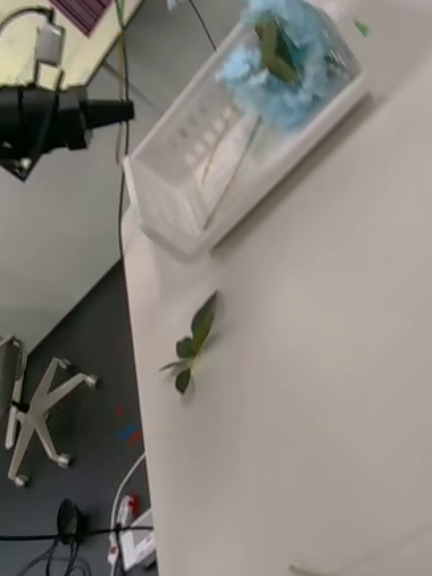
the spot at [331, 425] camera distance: 49.1 centimetres
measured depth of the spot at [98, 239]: 277.9 centimetres
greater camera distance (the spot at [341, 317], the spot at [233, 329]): the spot at [233, 329]
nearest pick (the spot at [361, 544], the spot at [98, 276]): the spot at [361, 544]
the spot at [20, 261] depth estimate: 275.9 centimetres
